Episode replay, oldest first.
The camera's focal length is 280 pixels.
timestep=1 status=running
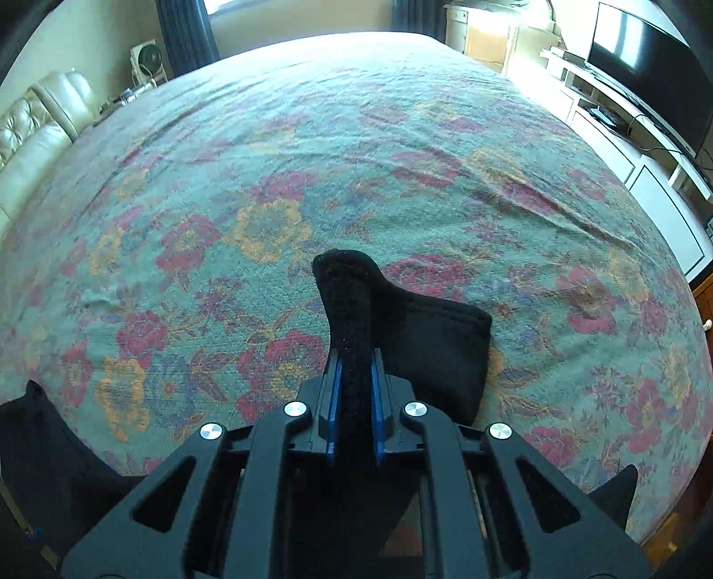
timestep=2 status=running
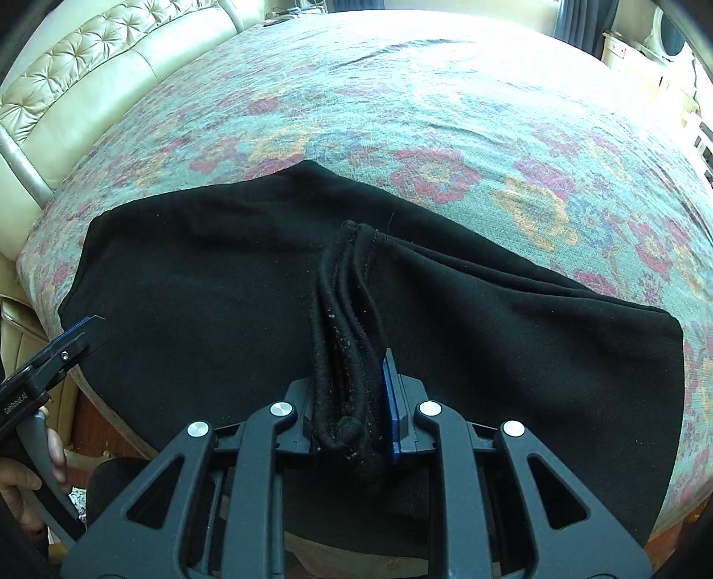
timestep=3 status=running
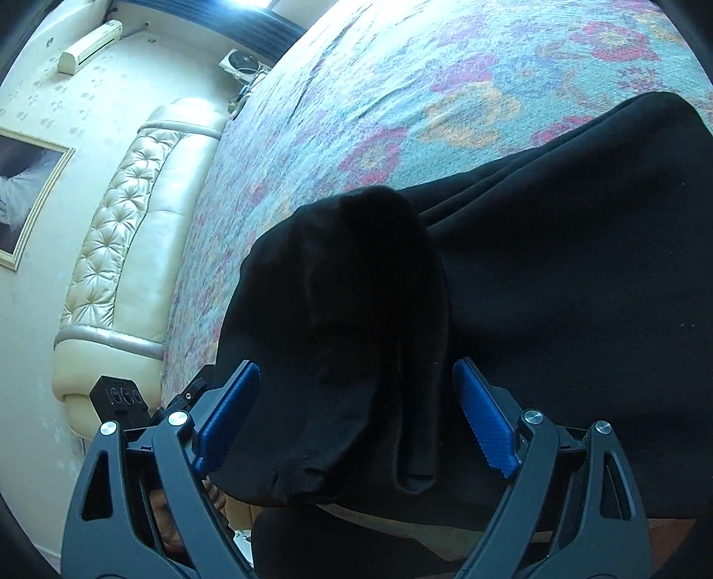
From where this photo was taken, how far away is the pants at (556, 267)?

Approximately 94 millimeters.

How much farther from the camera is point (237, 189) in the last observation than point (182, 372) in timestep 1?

433 millimeters.

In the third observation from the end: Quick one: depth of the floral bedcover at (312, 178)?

Approximately 258 millimeters.

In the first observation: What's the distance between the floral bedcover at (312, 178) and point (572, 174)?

Approximately 334 millimeters.

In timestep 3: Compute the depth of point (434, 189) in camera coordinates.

Approximately 146 millimeters.

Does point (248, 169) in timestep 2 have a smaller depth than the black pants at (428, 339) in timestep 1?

No.

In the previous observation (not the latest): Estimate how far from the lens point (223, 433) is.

Approximately 68 millimeters.

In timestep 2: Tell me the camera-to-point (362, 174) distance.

Approximately 223 millimeters.

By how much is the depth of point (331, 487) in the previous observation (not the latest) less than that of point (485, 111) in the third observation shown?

51 millimeters.

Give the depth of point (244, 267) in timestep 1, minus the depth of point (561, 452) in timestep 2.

119 millimeters.

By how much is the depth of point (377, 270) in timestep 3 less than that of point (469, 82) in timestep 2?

183 millimeters.

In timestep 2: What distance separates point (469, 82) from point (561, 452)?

Approximately 468 millimeters.

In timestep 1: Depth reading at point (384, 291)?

Approximately 170 millimeters.

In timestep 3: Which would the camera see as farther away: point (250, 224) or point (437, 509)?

Point (250, 224).

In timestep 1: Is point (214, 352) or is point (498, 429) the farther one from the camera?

Point (214, 352).

